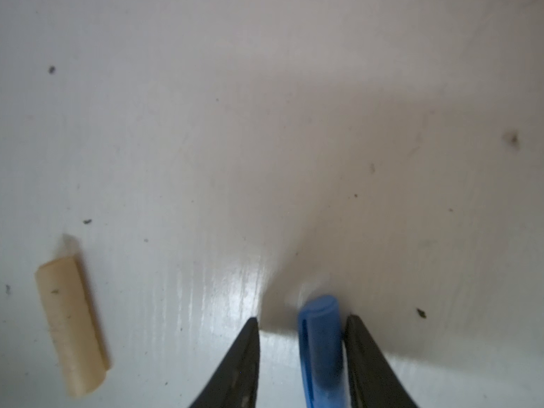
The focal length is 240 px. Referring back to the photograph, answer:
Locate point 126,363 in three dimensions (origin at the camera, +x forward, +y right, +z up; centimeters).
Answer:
(12.2, -6.6, -6.9)

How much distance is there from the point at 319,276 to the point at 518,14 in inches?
4.15

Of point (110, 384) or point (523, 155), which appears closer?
point (523, 155)

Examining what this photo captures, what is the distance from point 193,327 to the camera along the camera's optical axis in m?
0.111

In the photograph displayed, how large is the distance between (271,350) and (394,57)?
0.117m

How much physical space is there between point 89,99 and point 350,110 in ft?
0.325

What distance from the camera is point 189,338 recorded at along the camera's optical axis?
0.368 ft

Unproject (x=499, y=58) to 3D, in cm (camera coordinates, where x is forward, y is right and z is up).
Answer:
(6.5, 7.3, 4.4)

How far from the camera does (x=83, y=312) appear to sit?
11.4cm

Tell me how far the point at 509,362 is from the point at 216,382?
4.25 inches

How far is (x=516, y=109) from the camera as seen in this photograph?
66 millimetres

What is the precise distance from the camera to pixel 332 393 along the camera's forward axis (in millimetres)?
90

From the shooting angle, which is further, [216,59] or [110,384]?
[110,384]

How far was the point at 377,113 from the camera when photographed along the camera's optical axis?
7.7cm

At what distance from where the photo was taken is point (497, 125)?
69 millimetres

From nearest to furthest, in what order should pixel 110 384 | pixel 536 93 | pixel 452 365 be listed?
pixel 536 93 < pixel 452 365 < pixel 110 384

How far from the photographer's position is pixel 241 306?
0.104 meters

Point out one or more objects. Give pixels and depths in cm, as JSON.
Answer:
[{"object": "blue cap", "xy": [320, 342], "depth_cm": 8.7}]
